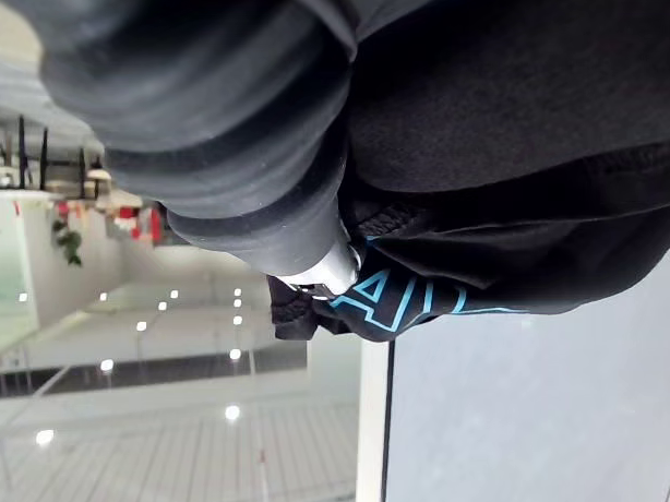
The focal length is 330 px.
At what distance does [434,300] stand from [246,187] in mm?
89

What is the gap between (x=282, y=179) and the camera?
57mm

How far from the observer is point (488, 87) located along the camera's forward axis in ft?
0.223

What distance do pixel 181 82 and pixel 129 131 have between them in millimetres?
13

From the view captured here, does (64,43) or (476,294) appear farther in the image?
(476,294)

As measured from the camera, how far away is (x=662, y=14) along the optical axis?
0.053 metres

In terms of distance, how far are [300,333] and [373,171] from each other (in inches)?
3.24

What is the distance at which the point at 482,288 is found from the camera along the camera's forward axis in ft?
0.401

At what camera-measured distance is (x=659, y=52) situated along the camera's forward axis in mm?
56

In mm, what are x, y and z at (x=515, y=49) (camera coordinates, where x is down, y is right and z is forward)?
(-37, 34, 63)

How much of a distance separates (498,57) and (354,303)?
88 mm

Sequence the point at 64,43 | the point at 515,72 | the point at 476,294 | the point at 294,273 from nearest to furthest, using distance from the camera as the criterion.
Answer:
1. the point at 64,43
2. the point at 515,72
3. the point at 294,273
4. the point at 476,294

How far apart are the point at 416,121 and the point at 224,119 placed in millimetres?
44

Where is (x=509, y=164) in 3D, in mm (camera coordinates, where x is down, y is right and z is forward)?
(-20, 40, 78)

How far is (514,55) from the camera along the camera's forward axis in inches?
2.52

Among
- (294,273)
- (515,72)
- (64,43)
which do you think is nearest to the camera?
(64,43)

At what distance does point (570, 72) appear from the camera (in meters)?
0.064

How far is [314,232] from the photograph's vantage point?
7.5 cm

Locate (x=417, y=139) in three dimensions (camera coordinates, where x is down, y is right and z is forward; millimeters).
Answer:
(-25, 19, 76)

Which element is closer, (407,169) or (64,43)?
(64,43)

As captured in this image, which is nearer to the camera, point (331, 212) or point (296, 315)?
point (331, 212)

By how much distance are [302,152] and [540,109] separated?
5.0cm

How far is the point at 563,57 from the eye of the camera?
0.205 ft
